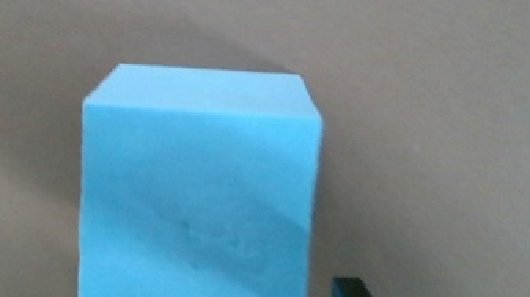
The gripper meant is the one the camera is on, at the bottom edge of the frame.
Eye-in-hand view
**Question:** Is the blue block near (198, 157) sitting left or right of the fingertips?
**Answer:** Right.

